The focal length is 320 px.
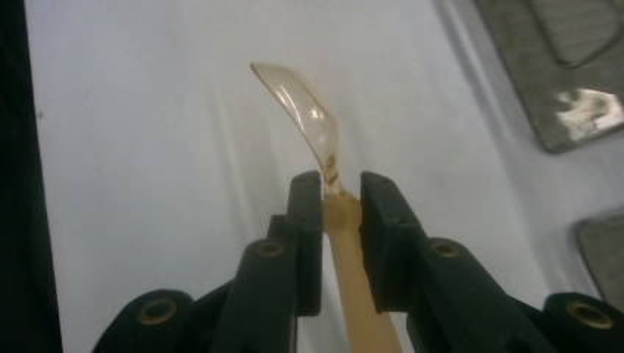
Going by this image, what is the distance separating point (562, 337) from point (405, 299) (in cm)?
2.9

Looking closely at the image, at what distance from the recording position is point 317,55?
17.4 centimetres

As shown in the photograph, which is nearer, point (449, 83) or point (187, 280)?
point (187, 280)

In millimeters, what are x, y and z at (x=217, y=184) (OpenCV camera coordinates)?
(-44, 4, 150)

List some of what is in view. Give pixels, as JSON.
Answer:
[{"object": "clear plastic spoon", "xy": [306, 111]}]

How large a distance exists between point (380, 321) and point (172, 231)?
10.1 cm

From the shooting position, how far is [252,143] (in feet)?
0.52

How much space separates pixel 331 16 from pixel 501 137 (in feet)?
0.38

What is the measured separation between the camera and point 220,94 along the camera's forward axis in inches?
6.36

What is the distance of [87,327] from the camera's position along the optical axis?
12.9 cm

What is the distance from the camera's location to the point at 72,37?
0.523ft

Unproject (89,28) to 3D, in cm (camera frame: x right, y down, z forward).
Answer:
(-11.3, -7.6, 16.2)

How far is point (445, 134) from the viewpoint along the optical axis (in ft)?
0.56

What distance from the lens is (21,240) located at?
0.13 m

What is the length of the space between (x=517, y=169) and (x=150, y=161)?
18.7cm

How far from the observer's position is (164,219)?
143mm

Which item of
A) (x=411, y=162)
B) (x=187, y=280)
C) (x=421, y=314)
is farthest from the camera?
(x=411, y=162)

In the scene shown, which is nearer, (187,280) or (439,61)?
(187,280)
